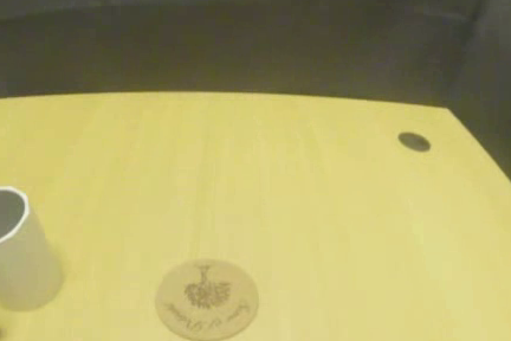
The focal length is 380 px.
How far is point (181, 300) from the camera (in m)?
0.30
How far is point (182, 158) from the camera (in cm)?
49.3
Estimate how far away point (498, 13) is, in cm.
43.6
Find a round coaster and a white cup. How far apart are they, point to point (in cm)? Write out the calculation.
Round coaster: pixel (207, 290), depth ≈ 31.3 cm
White cup: pixel (28, 278), depth ≈ 26.4 cm
Offset in the image plane ≈ 13.9 cm
Depth offset = 31.3 − 26.4 = 4.9 cm
Total distance = √(offset in the image plane² + depth offset²) = √(13.9² + 4.9²) = 14.7 cm
